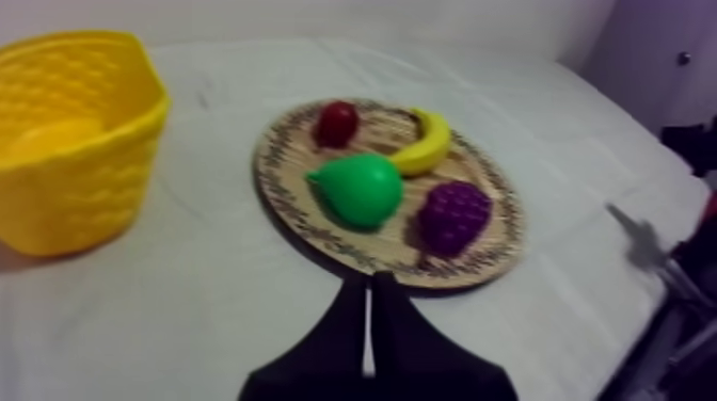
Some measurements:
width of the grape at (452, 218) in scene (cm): 6.1
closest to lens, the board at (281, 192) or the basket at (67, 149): basket
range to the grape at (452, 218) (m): 0.376
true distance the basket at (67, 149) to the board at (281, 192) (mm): 215
